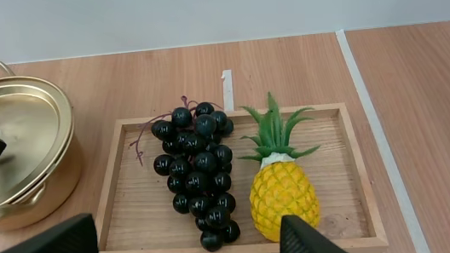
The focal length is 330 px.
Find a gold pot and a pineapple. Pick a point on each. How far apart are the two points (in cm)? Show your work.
Gold pot: pixel (10, 193), depth ~ 28.2 cm
Pineapple: pixel (283, 191), depth ~ 26.8 cm
Gap across the image ~ 23.2 cm
Depth gap = 28.2 - 26.8 = 1.4 cm
Total distance = sqrt(gap across the image**2 + depth gap**2) = sqrt(23.2**2 + 1.4**2) = 23.2 cm
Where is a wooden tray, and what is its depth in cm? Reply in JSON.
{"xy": [142, 232], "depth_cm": 32.0}
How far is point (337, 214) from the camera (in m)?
0.312
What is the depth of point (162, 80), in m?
0.450
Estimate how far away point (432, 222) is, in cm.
30.6
